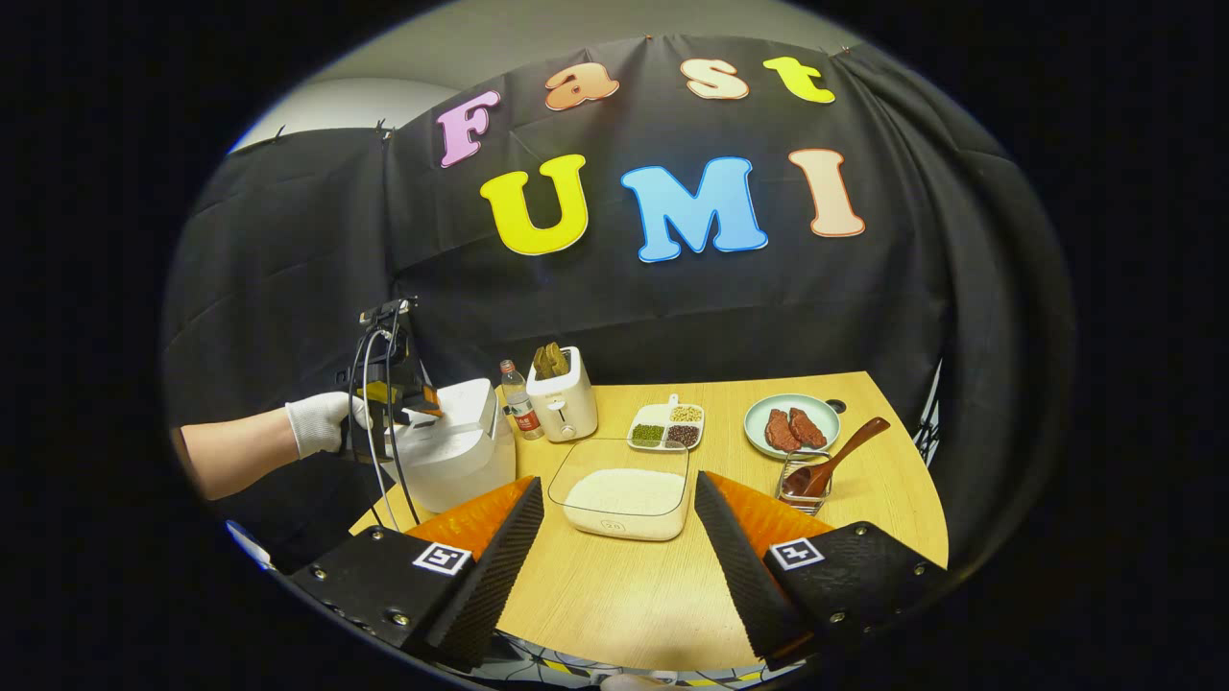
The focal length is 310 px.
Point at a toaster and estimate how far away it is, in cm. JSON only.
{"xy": [566, 401], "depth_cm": 62.8}
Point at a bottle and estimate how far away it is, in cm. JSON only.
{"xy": [519, 409], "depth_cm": 66.7}
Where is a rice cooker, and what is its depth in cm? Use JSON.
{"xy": [459, 453], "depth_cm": 43.0}
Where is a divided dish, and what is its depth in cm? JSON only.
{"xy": [665, 429], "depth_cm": 64.0}
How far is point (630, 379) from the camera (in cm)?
94.5
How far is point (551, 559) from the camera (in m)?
0.38
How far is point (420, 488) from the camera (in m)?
0.43
